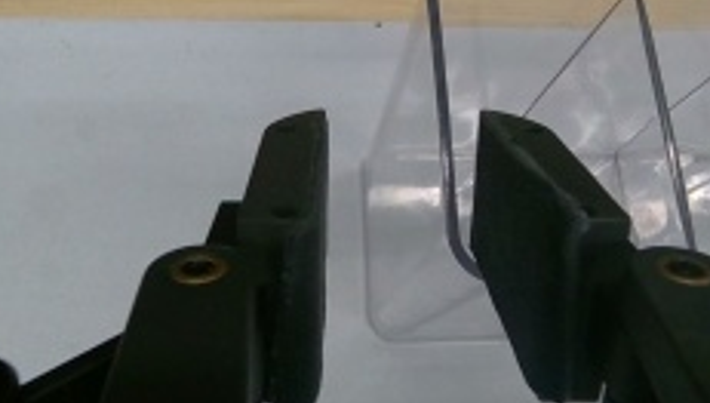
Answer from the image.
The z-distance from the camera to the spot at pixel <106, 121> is 21cm.
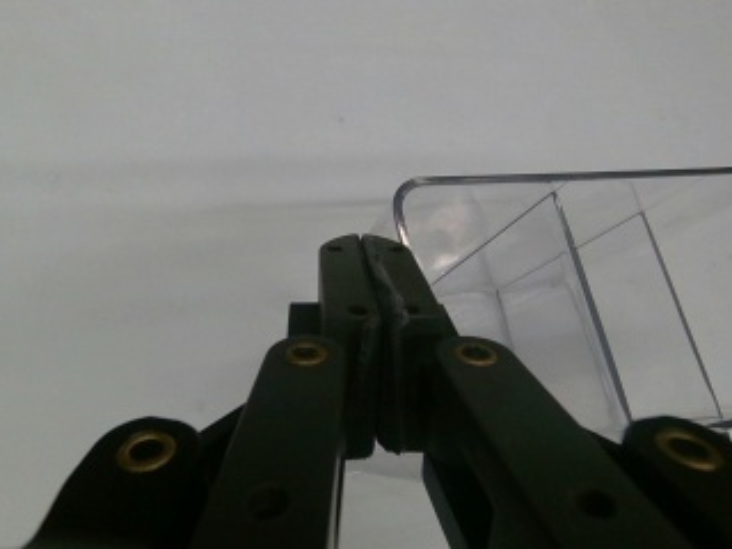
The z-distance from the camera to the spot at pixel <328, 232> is 21cm.
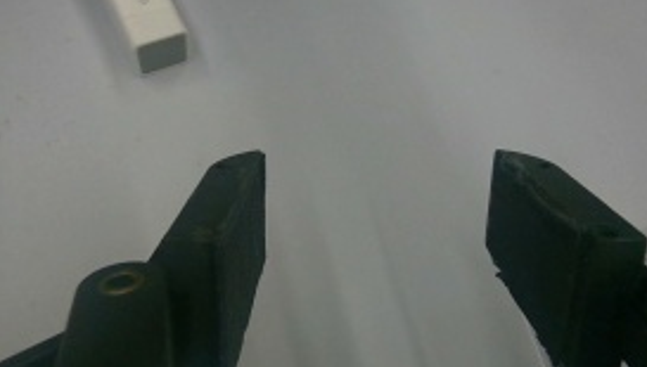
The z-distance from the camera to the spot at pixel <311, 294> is 17cm.
